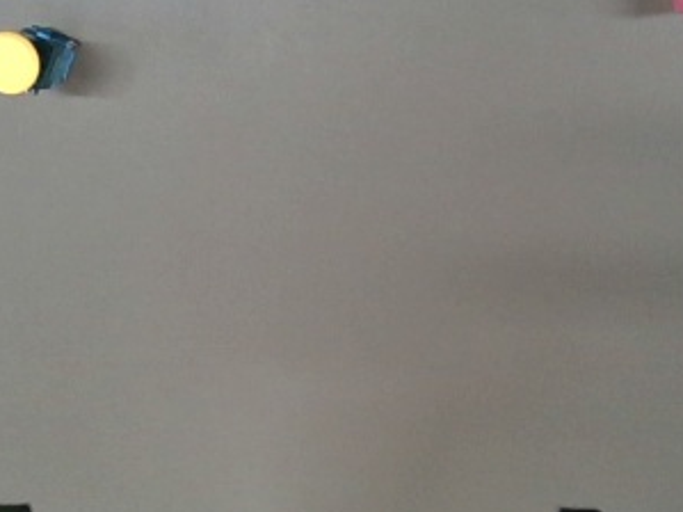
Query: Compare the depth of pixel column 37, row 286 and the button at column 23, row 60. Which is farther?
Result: pixel column 37, row 286
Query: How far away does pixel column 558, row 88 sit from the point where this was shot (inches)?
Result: 23.7 inches
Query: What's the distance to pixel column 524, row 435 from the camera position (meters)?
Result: 0.678 meters
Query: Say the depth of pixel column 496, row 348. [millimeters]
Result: 660 millimeters
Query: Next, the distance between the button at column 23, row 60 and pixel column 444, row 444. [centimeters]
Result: 40.7 centimeters
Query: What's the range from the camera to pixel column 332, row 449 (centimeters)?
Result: 69.3 centimeters
